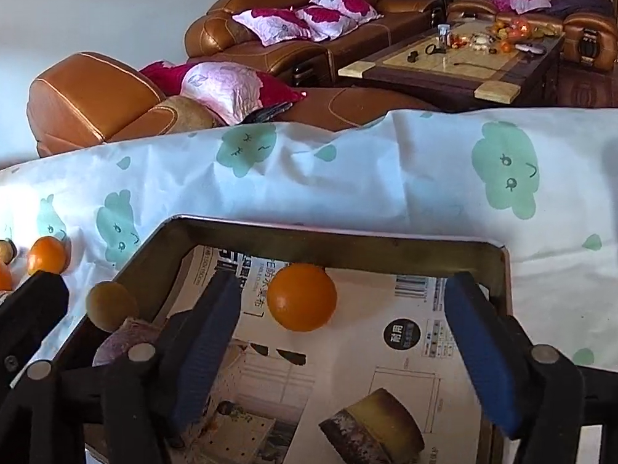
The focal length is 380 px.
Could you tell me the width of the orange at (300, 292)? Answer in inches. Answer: 1.4 inches
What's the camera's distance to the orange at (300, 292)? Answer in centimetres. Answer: 18.5 centimetres
